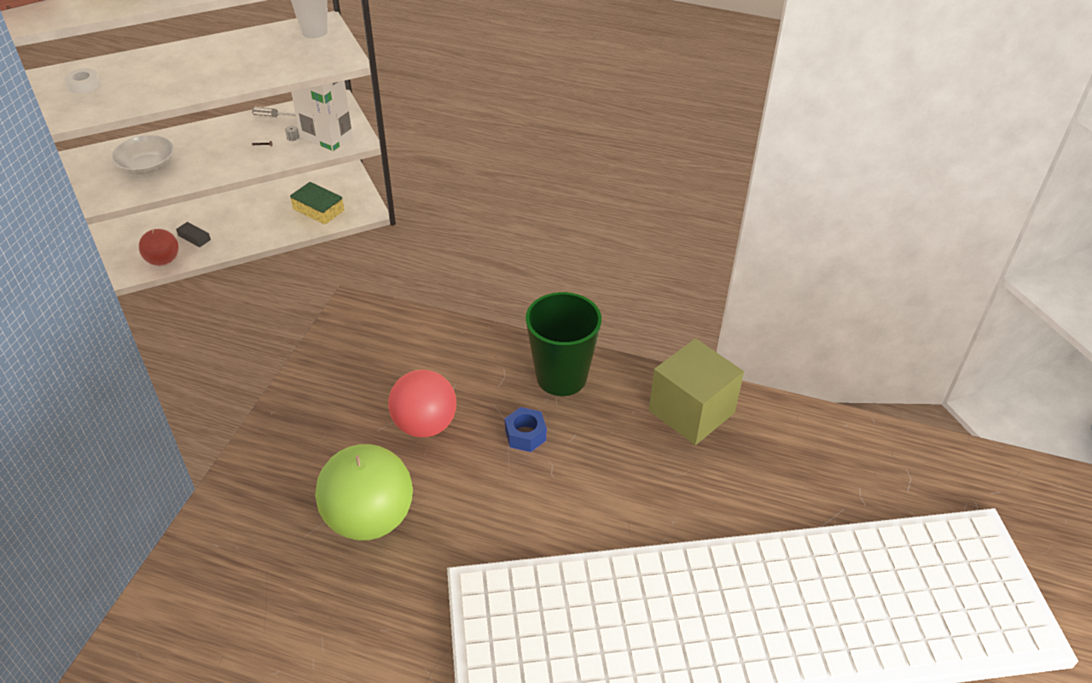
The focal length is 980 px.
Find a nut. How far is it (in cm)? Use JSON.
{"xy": [527, 438], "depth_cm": 81.7}
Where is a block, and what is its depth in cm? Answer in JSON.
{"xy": [695, 391], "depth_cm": 80.7}
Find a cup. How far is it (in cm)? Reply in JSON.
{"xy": [562, 325], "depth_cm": 87.7}
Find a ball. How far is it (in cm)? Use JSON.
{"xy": [422, 403], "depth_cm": 80.0}
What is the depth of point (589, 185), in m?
2.334
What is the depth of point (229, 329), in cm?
198.1
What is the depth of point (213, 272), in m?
2.100
